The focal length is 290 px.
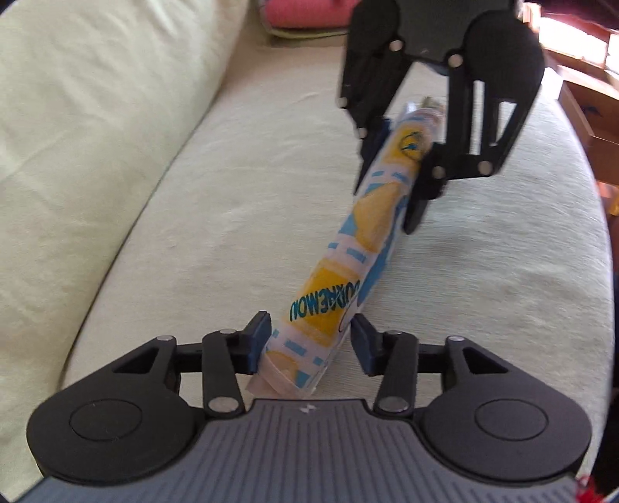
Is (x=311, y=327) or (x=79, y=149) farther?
(x=79, y=149)

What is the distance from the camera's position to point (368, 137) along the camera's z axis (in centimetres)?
17.7

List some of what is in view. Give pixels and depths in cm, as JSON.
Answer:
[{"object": "pale sofa seat", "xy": [217, 201], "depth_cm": 29.5}, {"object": "shopping bag", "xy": [350, 248], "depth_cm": 14.6}]

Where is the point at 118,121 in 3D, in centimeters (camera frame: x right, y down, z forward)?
(-24.9, -17.3, 28.6)

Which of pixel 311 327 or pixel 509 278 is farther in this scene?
pixel 509 278

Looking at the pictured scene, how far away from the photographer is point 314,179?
0.271 m

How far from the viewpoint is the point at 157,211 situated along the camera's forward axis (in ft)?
1.062

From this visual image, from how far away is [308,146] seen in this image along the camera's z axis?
0.979 feet

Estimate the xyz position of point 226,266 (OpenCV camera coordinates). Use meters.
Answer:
(-0.075, 0.011, 0.250)

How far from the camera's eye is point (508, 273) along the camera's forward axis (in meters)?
0.178

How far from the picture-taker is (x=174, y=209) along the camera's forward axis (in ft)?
1.026

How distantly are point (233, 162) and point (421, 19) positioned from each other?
0.260m

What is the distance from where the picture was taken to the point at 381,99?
0.160 metres

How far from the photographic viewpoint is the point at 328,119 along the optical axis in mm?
314

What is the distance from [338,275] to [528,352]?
0.482 feet

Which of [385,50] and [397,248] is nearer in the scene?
[385,50]

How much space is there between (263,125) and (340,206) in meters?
0.180

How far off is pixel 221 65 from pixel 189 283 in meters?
0.427
